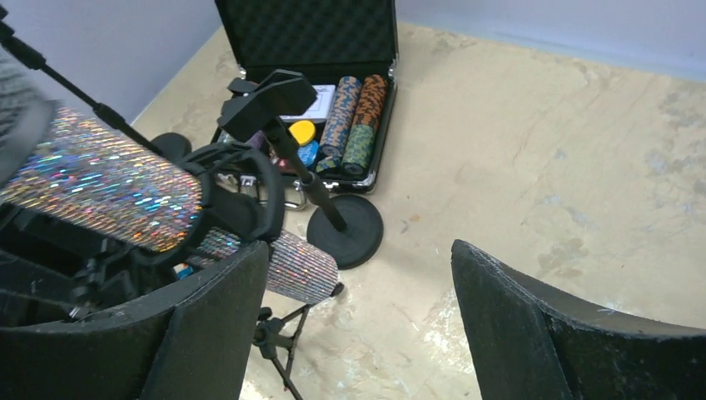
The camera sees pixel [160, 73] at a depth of 80.8cm.
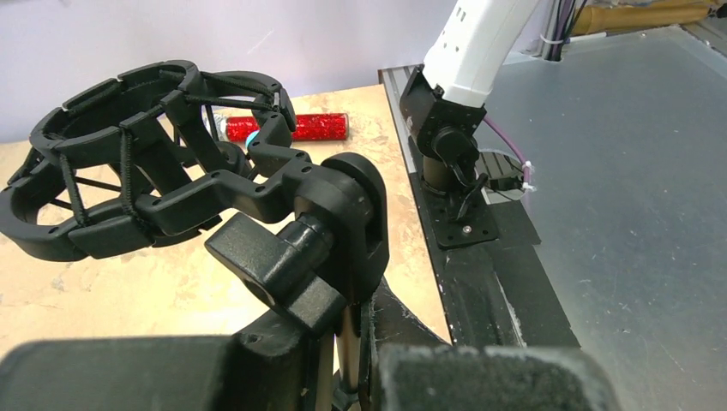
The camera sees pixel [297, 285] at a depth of 7.8cm.
